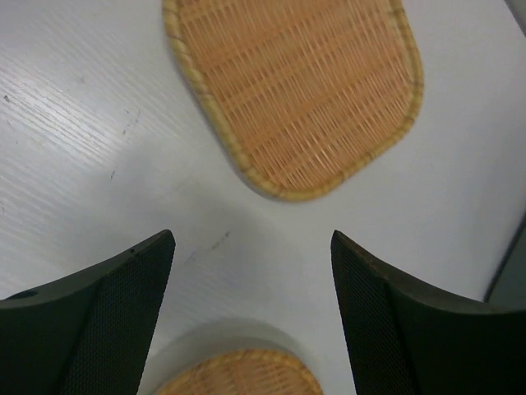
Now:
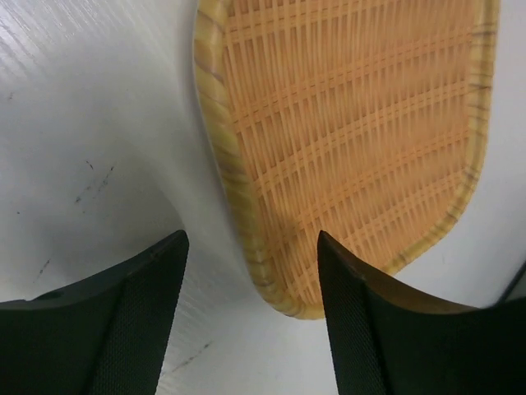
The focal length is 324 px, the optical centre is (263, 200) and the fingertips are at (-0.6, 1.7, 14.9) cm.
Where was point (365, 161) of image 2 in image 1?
[314, 86]
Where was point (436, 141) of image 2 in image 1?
[374, 62]
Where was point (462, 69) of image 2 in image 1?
[375, 4]
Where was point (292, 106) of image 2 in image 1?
[240, 54]
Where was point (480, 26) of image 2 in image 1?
out of view
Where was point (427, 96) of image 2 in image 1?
[352, 30]
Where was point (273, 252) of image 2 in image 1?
[250, 150]
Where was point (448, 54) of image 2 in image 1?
out of view
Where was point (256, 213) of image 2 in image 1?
[229, 122]
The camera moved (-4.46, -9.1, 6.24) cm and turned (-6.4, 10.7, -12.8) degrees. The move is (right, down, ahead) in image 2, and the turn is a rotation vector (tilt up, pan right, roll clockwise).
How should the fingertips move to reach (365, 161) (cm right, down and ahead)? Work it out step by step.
Same point in image 1: (314, 86)
Lens distortion: small
Without the rotation = (314, 86) rotated by (6.4, -10.7, 12.8) degrees = (283, 54)
Shift in y = 54 - 161 = -107 px
Pixels from centre = 54 - 200 = -146 px
Depth = (focal length * move down - pixels from centre * move ahead) / shift = (324 * (-9.1) - (-146) * 6.24) / (-107) = (-2948.4 - (-911.04)) / (-107) = -2037.36 / (-107) = 19.0 cm
Right of the camera = (x - centre x) * depth / focal length = (365 - 263) * 19.0 / 324 = 6.0 cm
Down from the camera = (y - centre y) * depth / focal length = (161 - 200) * 19.0 / 324 = -2.3 cm
From the fingertips = (right, down, depth) - fingertips = (6.0, -2.3, 19.0) - (-0.6, 1.7, 14.9) = (6.6, -4.0, 4.1) cm
Between the fingers? no
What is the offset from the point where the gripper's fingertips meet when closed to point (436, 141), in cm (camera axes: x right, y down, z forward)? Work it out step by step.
Same point in image 1: (374, 62)
Lens distortion: small
Without the rotation = (374, 62) rotated by (6.4, -10.7, 12.8) degrees = (345, 48)
Shift in y = 48 - 141 = -93 px
Pixels from centre = 48 - 200 = -152 px
Depth = (focal length * move down - pixels from centre * move ahead) / shift = (324 * (-9.1) - (-152) * 6.24) / (-93) = (-2948.4 - (-948.48)) / (-93) = -1999.92 / (-93) = 21.5 cm
Right of the camera ~ 11.7 cm
Down from the camera ~ -3.9 cm
From the fingertips = (right, down, depth) - fingertips = (11.7, -3.9, 21.5) - (-0.6, 1.7, 14.9) = (12.3, -5.6, 6.6) cm
Between the fingers? no
